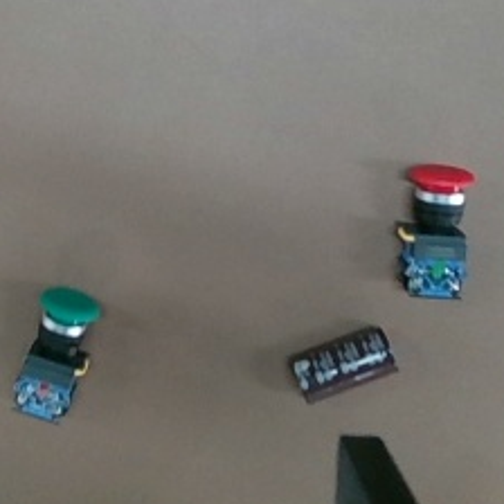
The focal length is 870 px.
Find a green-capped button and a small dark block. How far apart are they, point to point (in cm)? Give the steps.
Green-capped button: at (64, 304), depth ~ 54.2 cm
Small dark block: at (349, 361), depth ~ 54.1 cm
Gap across the image ~ 18.1 cm
Depth gap = 54.2 - 54.1 = 0.1 cm
Total distance = sqrt(gap across the image**2 + depth gap**2) = sqrt(18.1**2 + 0.1**2) = 18.1 cm
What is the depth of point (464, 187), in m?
0.546
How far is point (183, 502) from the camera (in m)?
0.581
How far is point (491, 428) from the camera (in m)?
0.565
